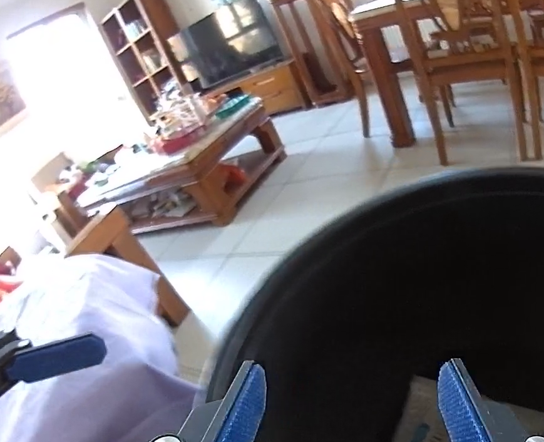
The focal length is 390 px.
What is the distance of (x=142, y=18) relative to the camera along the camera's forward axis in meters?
3.778

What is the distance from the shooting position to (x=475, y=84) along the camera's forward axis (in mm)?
2360

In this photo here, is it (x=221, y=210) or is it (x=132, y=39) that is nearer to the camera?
(x=221, y=210)

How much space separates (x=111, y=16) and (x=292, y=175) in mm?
3428

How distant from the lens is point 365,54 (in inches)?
71.81

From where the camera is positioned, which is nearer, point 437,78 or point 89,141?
point 437,78

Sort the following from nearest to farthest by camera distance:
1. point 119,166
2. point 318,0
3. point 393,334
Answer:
1. point 393,334
2. point 318,0
3. point 119,166

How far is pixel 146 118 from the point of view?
449.4 centimetres

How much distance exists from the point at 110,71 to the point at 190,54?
3.815 ft

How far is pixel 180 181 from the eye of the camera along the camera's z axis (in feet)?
6.668

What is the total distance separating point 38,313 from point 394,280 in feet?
1.356

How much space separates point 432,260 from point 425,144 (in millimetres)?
1835

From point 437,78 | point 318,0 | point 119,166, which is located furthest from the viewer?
point 119,166

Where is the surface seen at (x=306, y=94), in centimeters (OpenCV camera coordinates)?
(27.2, -114.5, 334.8)

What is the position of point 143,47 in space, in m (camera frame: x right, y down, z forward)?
(-1.542, -2.018, 3.995)

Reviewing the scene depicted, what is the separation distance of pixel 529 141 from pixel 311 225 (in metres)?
1.117

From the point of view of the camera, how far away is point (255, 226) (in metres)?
1.956

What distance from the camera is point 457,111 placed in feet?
6.852

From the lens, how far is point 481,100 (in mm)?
2106

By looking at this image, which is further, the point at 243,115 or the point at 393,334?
the point at 243,115

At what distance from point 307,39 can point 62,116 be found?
2.631m

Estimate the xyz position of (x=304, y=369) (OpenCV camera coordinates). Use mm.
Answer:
(19, 95, 236)

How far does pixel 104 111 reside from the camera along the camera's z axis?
13.560ft
